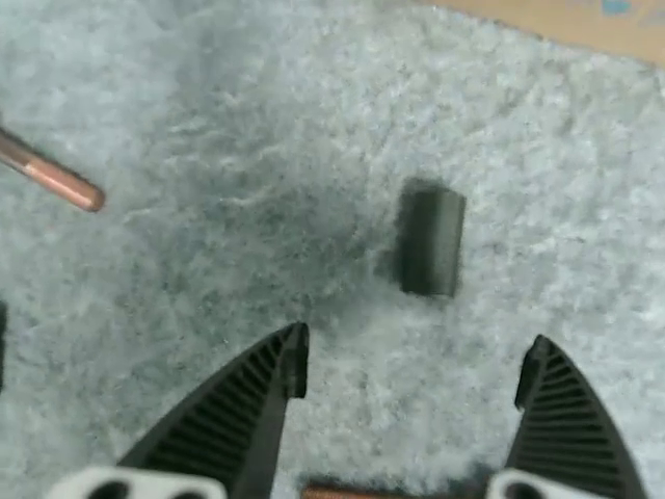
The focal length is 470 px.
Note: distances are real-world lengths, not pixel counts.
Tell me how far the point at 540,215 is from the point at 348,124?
0.244ft

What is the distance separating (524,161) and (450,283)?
5.0 centimetres

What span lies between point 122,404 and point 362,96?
14.6cm

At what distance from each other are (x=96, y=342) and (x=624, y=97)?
0.689 feet

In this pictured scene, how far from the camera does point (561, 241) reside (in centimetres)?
15.6

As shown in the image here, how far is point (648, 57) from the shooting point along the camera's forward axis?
152 mm

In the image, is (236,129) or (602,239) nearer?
(602,239)

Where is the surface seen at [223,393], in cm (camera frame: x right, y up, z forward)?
(-2.4, -2.9, 9.5)

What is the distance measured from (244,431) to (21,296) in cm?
15.4

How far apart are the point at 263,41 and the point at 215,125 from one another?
0.037 meters

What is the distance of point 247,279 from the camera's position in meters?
0.173

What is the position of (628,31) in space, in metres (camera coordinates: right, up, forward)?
(0.087, 0.067, 0.144)

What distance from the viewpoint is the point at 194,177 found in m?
0.181

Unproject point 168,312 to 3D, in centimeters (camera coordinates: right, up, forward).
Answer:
(-6.7, -2.4, 17.8)

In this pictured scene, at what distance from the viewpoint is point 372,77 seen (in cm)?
17.2

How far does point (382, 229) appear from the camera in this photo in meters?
0.166

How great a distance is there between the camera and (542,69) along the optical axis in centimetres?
16.2

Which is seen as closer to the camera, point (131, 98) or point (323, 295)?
point (323, 295)

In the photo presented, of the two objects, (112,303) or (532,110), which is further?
(112,303)

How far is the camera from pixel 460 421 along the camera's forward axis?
15.7 centimetres

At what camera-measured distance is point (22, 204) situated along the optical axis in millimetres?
194
